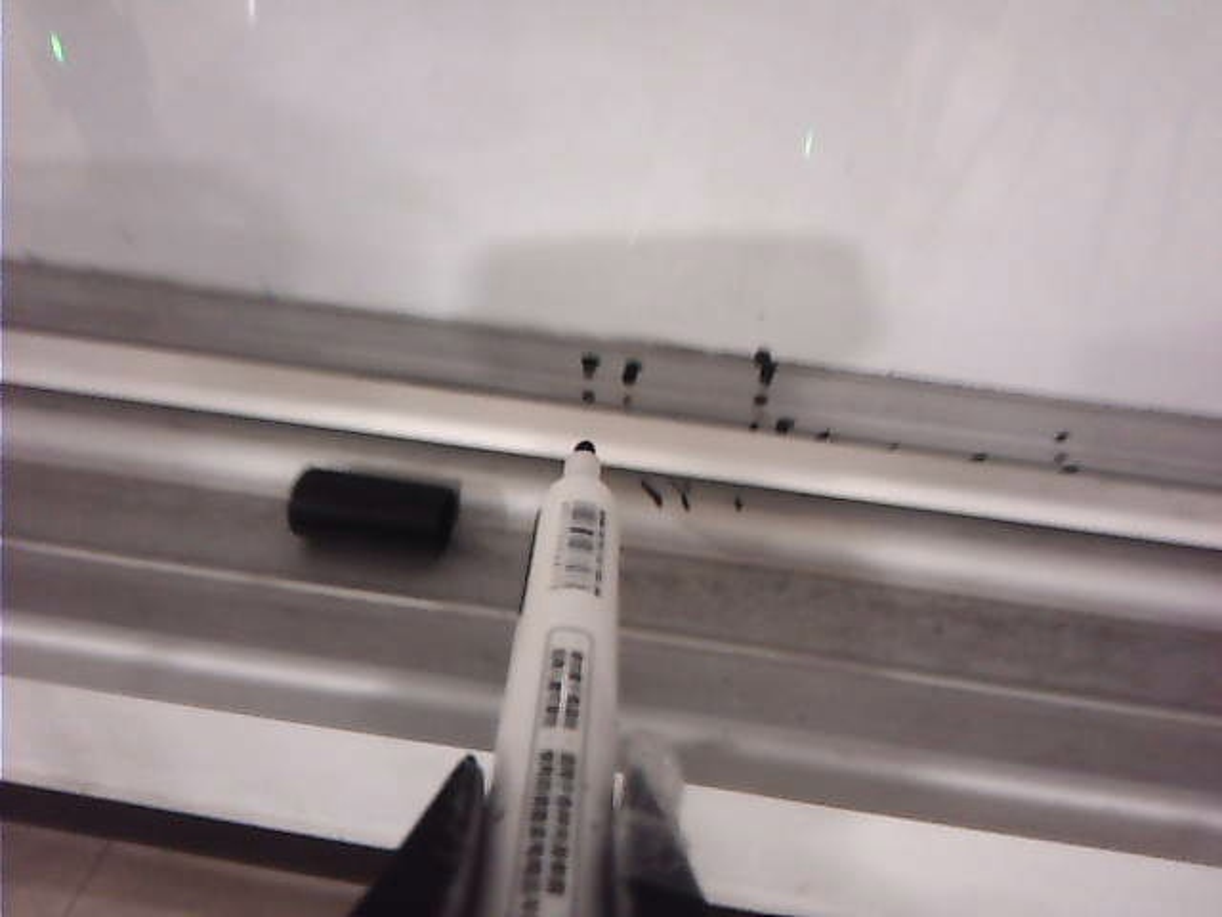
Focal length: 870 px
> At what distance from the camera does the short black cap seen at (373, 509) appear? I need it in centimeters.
18.1 cm.
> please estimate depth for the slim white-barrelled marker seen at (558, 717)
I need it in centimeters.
10.4 cm.
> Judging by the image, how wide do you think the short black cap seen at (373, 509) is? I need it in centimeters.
1.7 cm.
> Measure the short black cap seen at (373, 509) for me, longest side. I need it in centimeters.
3.6 cm.
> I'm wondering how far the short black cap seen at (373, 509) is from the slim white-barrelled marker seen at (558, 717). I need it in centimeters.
9.1 cm.
